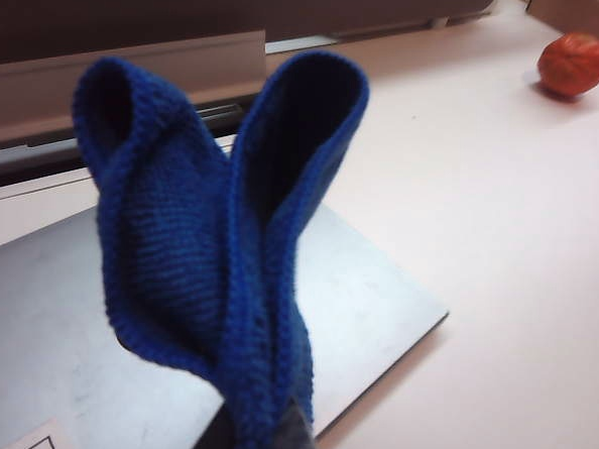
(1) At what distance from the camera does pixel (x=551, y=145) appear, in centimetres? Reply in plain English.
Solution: Seen from the camera, pixel (x=551, y=145) lies at a depth of 52.3 cm.
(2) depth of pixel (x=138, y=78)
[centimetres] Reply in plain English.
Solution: Looking through the camera, pixel (x=138, y=78) is about 9.9 cm away.
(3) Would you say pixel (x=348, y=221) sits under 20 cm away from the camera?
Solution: no
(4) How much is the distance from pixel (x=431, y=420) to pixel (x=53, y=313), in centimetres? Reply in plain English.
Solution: distance from pixel (x=431, y=420) to pixel (x=53, y=313) is roughly 24.1 cm
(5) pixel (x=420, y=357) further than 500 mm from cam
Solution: no
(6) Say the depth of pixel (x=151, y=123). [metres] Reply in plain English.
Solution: Pixel (x=151, y=123) is at a depth of 0.100 m.
